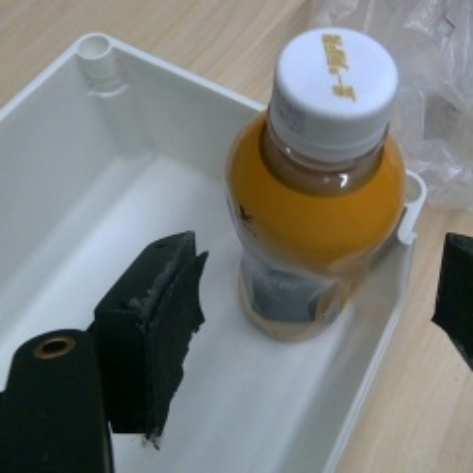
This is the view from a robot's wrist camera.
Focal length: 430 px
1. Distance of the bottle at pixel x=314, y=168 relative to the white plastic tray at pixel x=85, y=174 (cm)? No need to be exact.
20
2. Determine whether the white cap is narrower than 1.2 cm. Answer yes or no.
no
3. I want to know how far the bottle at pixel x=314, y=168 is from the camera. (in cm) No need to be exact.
11
